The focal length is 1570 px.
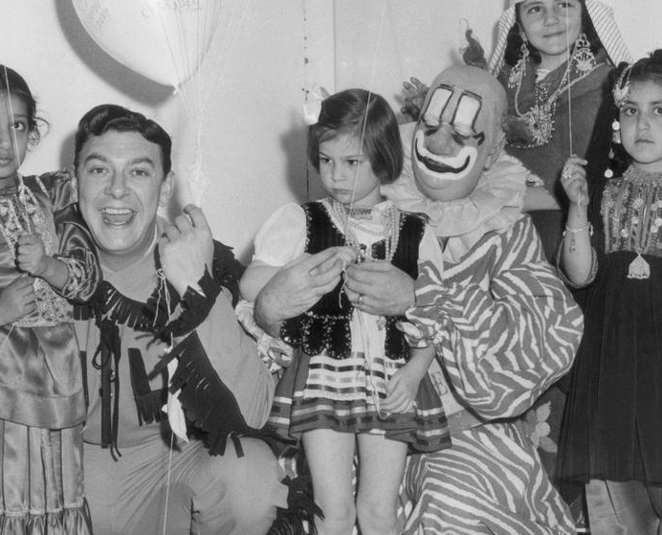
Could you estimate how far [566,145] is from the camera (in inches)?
157

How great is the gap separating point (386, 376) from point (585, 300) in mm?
613

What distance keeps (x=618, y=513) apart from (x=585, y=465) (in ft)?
0.50

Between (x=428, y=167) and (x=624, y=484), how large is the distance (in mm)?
869

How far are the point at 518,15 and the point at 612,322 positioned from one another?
37.3 inches

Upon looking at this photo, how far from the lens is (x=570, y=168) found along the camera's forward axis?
11.8 ft

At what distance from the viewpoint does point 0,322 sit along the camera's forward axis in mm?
3110

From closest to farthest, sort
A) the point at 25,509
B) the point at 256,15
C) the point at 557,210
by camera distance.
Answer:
1. the point at 25,509
2. the point at 557,210
3. the point at 256,15

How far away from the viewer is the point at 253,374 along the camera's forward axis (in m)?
3.44

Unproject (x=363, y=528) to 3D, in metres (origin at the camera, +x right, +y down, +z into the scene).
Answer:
(0.07, 0.57, 3.41)

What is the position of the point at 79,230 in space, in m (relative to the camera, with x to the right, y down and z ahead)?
(-0.53, -0.08, 3.31)

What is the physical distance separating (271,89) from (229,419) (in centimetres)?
166

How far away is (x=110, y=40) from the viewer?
3506 mm

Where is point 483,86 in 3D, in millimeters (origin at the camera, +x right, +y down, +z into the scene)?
(346, -410, 3545)

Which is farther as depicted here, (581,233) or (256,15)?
(256,15)

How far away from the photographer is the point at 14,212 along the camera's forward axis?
3233mm

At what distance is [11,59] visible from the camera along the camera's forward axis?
159 inches

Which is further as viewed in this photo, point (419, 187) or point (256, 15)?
point (256, 15)

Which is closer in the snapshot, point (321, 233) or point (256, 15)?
point (321, 233)

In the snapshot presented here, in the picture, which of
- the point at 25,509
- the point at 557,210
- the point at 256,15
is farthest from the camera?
the point at 256,15

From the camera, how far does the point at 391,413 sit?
3355 mm

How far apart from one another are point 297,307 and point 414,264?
0.96 feet

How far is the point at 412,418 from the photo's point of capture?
338 cm
